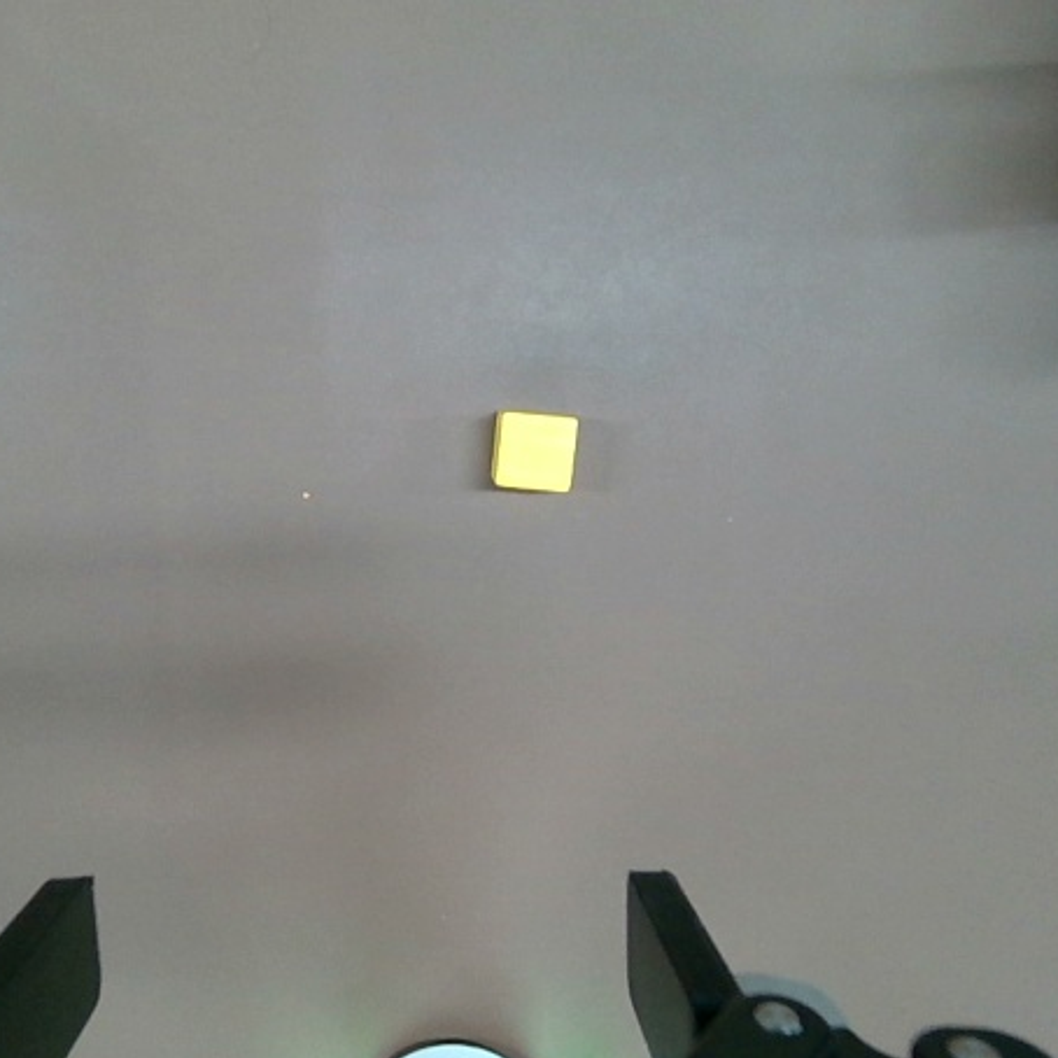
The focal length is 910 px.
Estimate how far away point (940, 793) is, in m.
0.684
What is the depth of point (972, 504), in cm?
64.1
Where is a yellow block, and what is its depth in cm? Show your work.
Location: (534, 443)
Edge pixels: (496, 448), (575, 455)
Size in the image = √((575 − 496)² + (455 − 448)²) = 79 px
Real size ≈ 5.2 cm
Depth = focal length × real size ÷ size in the image = 910 × 5.2 ÷ 79 = 59.9 cm
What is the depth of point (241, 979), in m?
0.728
